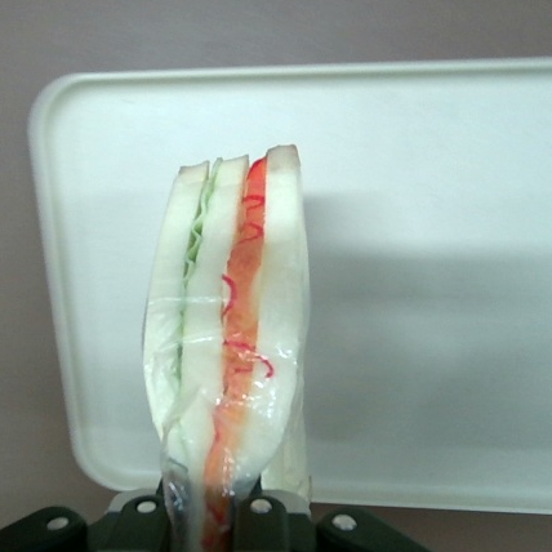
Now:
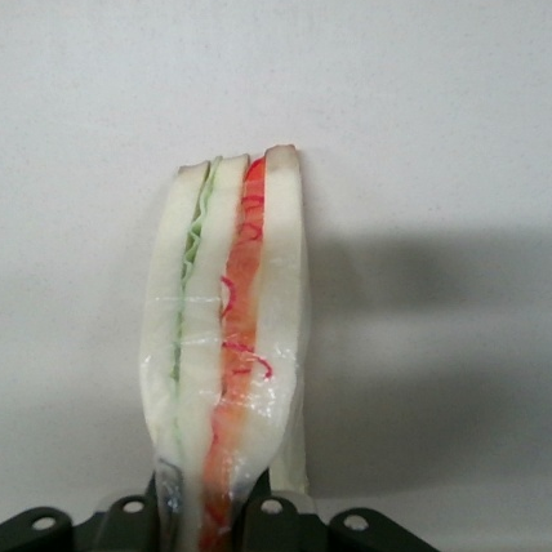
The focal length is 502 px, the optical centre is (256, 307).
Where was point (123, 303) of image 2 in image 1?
hidden
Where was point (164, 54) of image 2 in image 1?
[340, 148]
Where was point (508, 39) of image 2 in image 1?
out of view
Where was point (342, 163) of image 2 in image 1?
[448, 229]
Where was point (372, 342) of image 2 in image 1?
[451, 349]
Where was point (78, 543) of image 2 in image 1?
on the gripper
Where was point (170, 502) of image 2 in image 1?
on the gripper
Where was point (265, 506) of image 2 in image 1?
on the gripper
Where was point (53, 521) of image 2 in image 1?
on the gripper
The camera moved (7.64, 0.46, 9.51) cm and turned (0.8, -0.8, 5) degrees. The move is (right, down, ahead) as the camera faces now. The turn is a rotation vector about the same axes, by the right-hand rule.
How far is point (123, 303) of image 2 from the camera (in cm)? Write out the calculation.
Match in image 1: hidden, so can't triangulate
Depth: about 21.1 cm
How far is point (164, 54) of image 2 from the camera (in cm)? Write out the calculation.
Match in image 1: (340, 148)
Lens distortion: small
Without the rotation = (340, 148) rotated by (-0.8, 0.8, -5) degrees = (333, 148)
Disparity in x = 333 - 164 = 169 px
Pixels from centre = 333 - 256 = 77 px
Depth = (focal length * move right - pixels from centre * move ahead) / disparity = (502 * 7.64 - 77 * 9.51) / 169 = (3835.28 - 732.27) / 169 = 3103.01 / 169 = 18.4 cm
